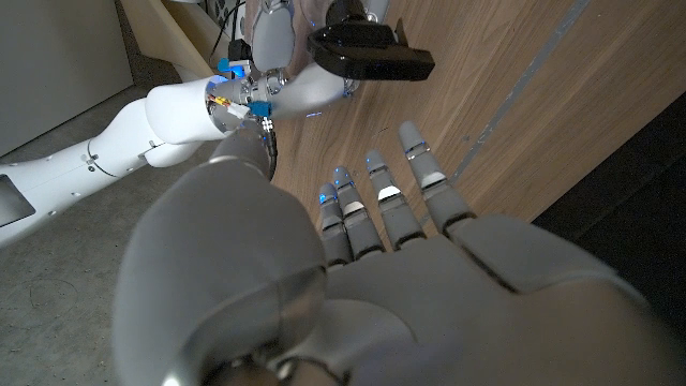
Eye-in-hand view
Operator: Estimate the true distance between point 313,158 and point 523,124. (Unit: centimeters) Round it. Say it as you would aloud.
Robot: forty-two centimetres
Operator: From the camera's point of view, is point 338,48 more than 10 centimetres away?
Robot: yep
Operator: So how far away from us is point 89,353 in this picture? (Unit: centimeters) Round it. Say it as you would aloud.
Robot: sixty-one centimetres
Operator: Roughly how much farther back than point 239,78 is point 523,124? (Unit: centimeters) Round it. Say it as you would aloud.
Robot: seventeen centimetres
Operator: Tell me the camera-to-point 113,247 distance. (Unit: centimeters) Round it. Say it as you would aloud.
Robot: seventy-eight centimetres
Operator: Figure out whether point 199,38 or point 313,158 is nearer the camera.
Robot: point 313,158
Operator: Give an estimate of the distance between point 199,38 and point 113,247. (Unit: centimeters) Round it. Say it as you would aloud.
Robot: seventy-five centimetres
